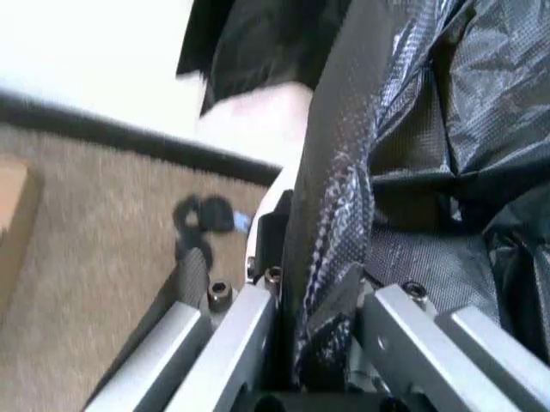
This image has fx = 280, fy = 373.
Operator: Need depth of point (57, 395) from the camera. Report lengths in millimetres.
Robot: 337
Operator: Has point (113, 133) got more than 1000 mm of space between it and the camera? Write 1 for yes and 0 for no.
Robot: 0
Operator: What distance is point (33, 18) from the camera at? Report lengths in millimetres.
Robot: 317
Operator: Between point (214, 348) and point (15, 239), what's closest to the camera?
Robot: point (214, 348)
Operator: Depth of point (134, 148) from the viewer? Report lengths in millimetres.
Robot: 483
Operator: What is the distance between the camera and point (229, 71)? Report lengths in millimetres.
Robot: 298
Operator: Tell me the distance between point (33, 18) and point (57, 395). Report lengths in millimetres.
Robot: 336
Operator: Distance between point (229, 71) and point (15, 239) please
Report lengths in millimetres.
Robot: 315
